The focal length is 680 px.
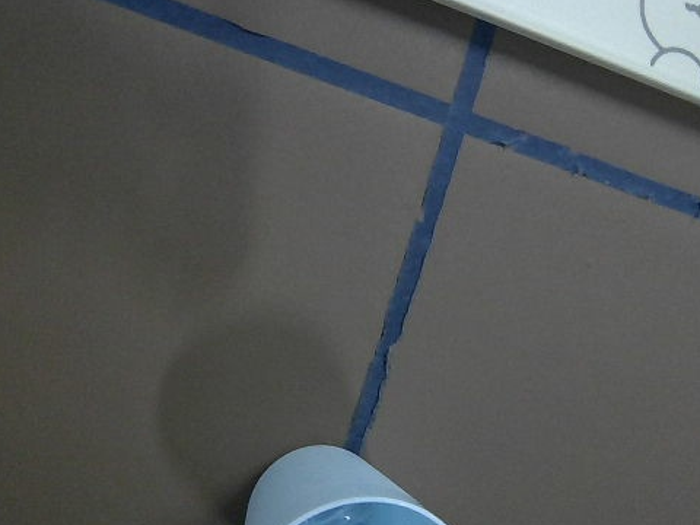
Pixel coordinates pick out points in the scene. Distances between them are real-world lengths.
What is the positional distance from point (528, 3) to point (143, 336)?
212mm

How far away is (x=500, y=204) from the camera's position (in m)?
0.296

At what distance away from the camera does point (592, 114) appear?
0.303m

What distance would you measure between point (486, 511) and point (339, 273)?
12.6 cm

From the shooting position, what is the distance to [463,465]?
11.78 inches

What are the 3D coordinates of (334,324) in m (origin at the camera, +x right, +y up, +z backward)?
(-0.006, -0.026, -0.283)

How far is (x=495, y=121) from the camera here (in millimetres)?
293

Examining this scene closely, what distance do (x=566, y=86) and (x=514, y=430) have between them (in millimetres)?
154

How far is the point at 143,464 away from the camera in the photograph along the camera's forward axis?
0.883 ft

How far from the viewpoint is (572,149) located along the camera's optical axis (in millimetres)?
301

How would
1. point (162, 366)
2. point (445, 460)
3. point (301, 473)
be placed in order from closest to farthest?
point (301, 473)
point (162, 366)
point (445, 460)

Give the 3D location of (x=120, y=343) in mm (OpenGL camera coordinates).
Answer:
(-90, -32, -265)

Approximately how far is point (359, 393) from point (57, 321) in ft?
0.406

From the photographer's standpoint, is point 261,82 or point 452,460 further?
point 452,460

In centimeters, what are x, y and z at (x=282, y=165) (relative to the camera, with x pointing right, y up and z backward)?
(-2.7, 3.9, -27.4)

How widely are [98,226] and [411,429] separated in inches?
6.05

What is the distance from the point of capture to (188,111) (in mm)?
265

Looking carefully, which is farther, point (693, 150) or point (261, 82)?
point (693, 150)

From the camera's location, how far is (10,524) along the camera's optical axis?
0.852 feet

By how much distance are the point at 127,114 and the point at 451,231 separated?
140mm

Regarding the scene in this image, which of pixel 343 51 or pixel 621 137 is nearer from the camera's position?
pixel 343 51

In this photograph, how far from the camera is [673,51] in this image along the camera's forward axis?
308mm

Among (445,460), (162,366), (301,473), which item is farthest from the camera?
(445,460)
